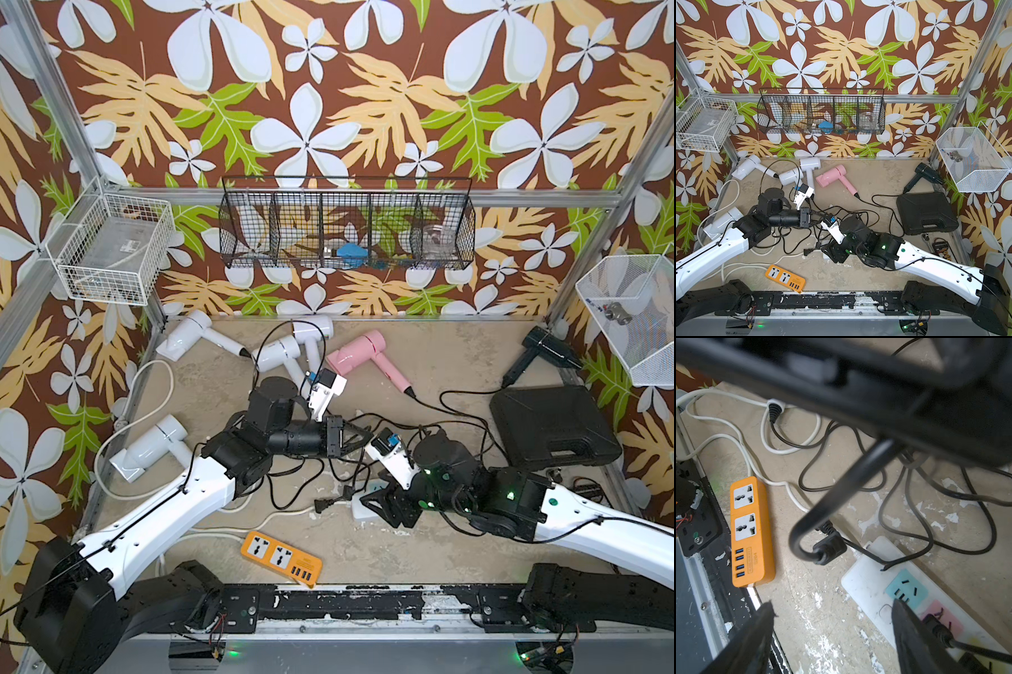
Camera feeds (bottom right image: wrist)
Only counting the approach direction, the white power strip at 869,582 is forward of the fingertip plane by 9.9 cm.
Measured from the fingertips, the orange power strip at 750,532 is 22.1 cm away.
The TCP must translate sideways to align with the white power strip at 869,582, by 4.4 cm right.
